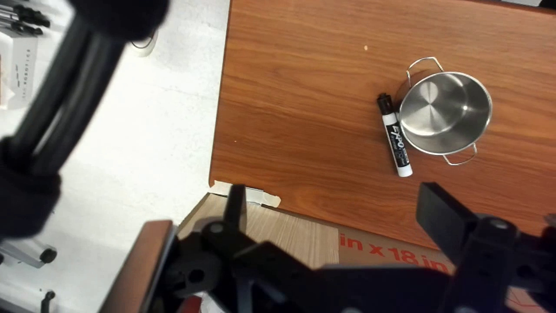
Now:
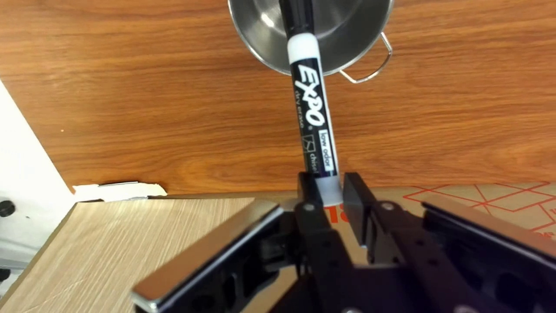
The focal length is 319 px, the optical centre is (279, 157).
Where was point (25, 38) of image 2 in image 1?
[252, 84]
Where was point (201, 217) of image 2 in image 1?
[301, 229]
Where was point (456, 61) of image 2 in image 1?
[504, 174]
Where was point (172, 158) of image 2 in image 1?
[295, 181]
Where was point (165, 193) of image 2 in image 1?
[277, 205]
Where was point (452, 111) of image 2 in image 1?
[494, 206]
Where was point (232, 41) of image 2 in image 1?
[373, 122]
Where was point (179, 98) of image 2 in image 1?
[323, 144]
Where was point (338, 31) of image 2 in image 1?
[442, 134]
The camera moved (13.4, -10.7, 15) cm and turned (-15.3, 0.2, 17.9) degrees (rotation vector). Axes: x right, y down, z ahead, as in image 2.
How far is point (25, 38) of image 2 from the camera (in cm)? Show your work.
In image 1: (252, 84)
Lens distortion: small
With the camera's turn undone = (252, 84) rotated by (15.3, -0.2, -17.9) degrees = (211, 1)
Shift in x = 211 - 25 = 186 px
Pixels from centre = 211 - 279 = -68 px
Depth = (focal length * move right - pixels from centre * move ahead) / shift = (319 * 13.4 - (-68) * 15) / 186 = (4274.6 - (-1020)) / 186 = 5294.6 / 186 = 28.5 cm
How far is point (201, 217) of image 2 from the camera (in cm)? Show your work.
In image 1: (301, 229)
Lens distortion: small
With the camera's turn undone = (301, 229) rotated by (15.3, -0.2, -17.9) degrees = (307, 134)
Shift in x = 307 - 201 = 106 px
Pixels from centre = 307 - 279 = 28 px
Depth = (focal length * move right - pixels from centre * move ahead) / shift = (319 * 13.4 - 28 * 15) / 106 = (4274.6 - 420) / 106 = 3854.6 / 106 = 36.4 cm
